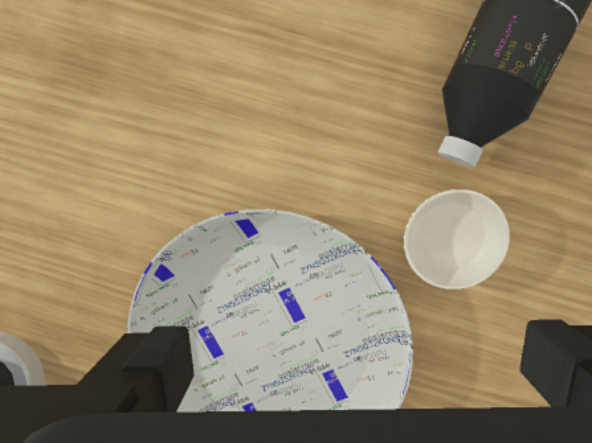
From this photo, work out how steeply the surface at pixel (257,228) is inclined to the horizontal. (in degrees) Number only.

26

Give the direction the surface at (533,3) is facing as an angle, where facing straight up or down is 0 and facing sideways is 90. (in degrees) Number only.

14

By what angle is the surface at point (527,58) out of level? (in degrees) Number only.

9

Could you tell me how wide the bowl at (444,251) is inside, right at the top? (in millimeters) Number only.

79

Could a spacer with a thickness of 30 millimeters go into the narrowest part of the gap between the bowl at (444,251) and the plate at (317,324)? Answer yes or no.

No

